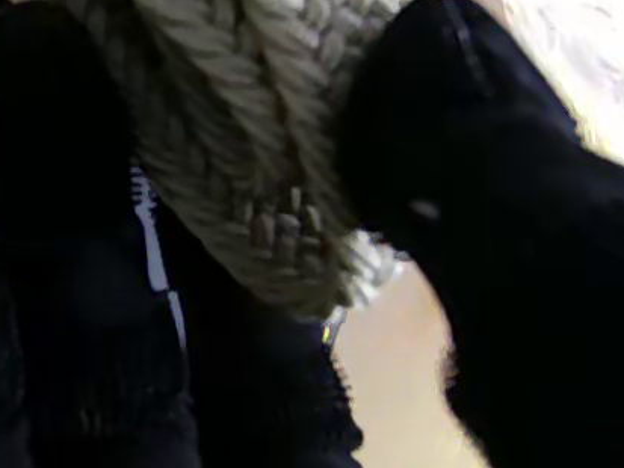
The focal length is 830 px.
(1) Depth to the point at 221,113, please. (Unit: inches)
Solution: Maybe 4.1 in.
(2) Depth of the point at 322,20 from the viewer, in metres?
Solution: Somewhere near 0.099 m.
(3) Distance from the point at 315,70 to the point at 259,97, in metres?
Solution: It's about 0.007 m.
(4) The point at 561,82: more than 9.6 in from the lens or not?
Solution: Yes
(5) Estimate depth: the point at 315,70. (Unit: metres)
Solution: I'd estimate 0.100 m.
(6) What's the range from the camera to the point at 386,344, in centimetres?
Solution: About 46.5 cm.
